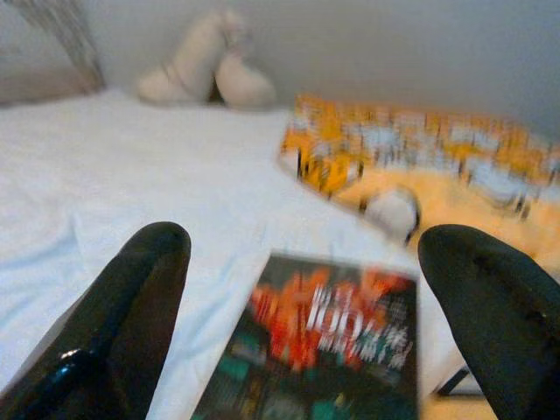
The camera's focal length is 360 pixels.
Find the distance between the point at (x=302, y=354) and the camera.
9.9in

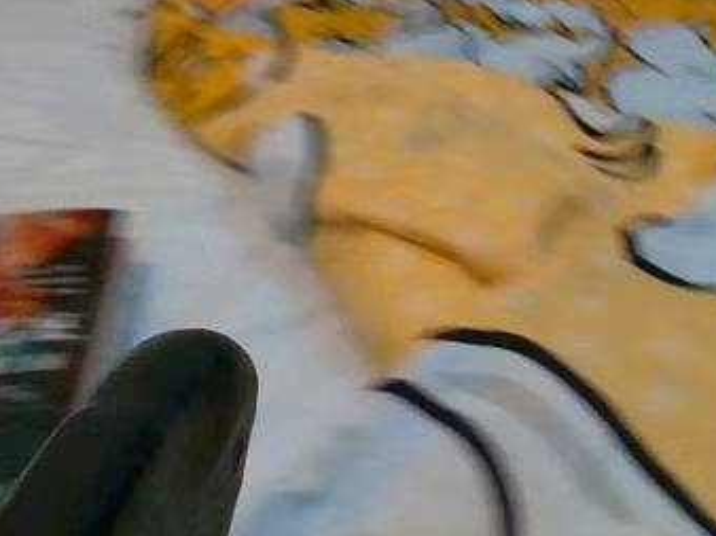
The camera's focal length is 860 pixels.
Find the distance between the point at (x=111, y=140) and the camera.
20.1in

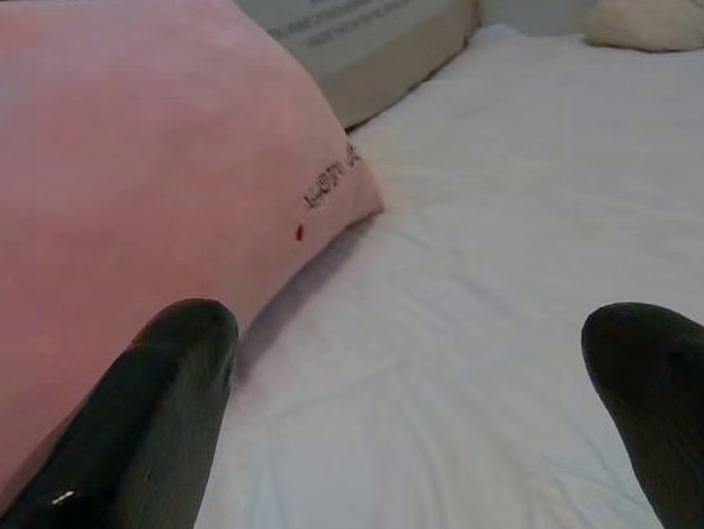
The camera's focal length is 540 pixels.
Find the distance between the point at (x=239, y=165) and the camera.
12.9in

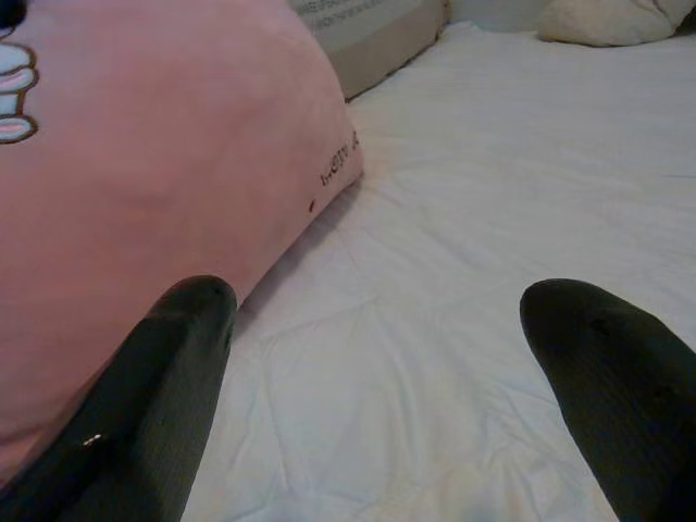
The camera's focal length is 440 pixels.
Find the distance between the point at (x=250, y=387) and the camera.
9.8in

